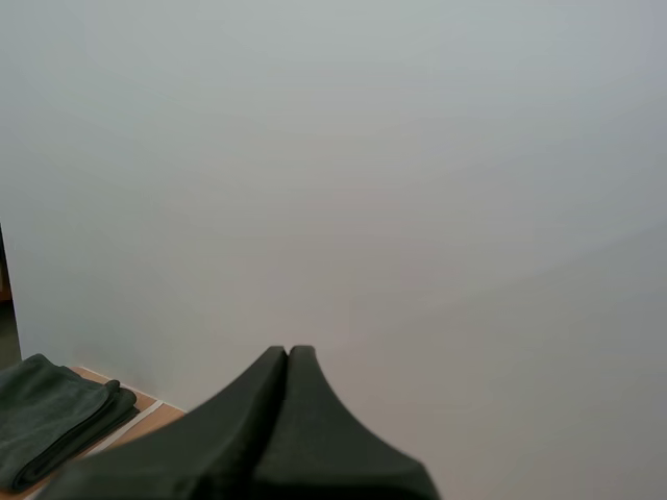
Operator: Tell me the distance from the camera to the dark green towel located at [47, 427]. (in centimeters) Reply in plain English.
Robot: The dark green towel located at [47, 427] has a depth from the camera of 51.3 cm.
Operator: Between the surface at [644, 392] and the surface at [27, 113], which is nearer the lens? Reply in plain English.
Robot: Of the surface at [27, 113] and the surface at [644, 392], the camera is closer to the surface at [644, 392].
Operator: what depth is the surface at [526, 334] at
(in centimeters) Reply in plain English.
Robot: The camera sees the surface at [526, 334] at a depth of 41.3 cm.
Operator: is the surface at [116, 40] nearer to camera compared to the surface at [120, 405]
Robot: yes
Operator: distance from camera to the surface at [477, 440]? (in centimeters) Reply in plain English.
Robot: The camera depth at the surface at [477, 440] is 46.1 cm.
